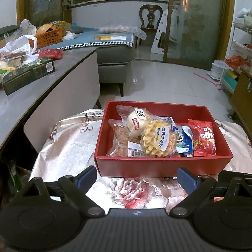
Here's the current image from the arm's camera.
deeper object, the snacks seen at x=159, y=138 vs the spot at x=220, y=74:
The spot at x=220, y=74.
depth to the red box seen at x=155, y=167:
25.7cm.
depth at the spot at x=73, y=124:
39.7cm.
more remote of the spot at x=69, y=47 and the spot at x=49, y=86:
The spot at x=69, y=47.
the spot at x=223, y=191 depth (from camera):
7.5cm.
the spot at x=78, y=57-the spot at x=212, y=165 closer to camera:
The spot at x=212, y=165.
